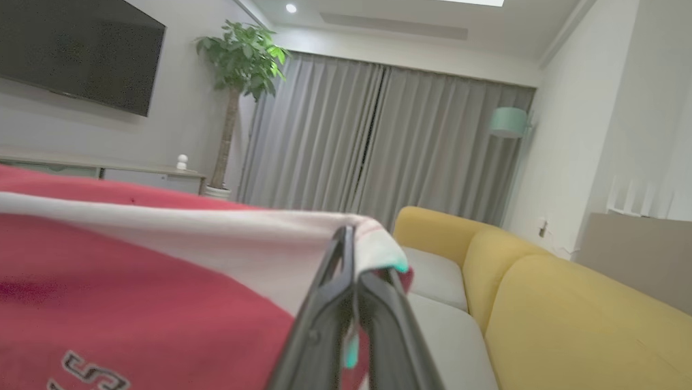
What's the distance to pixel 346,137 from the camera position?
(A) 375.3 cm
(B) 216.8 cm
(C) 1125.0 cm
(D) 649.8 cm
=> (A) 375.3 cm
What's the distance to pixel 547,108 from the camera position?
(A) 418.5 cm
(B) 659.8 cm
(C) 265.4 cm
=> (C) 265.4 cm
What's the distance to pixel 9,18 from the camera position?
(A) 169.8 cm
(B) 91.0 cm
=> (A) 169.8 cm
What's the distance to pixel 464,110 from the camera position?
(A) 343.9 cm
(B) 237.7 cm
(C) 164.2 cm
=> (A) 343.9 cm
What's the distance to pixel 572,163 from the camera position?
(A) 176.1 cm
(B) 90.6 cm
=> (A) 176.1 cm
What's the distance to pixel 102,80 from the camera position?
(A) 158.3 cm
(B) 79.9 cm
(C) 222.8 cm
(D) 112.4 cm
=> (C) 222.8 cm
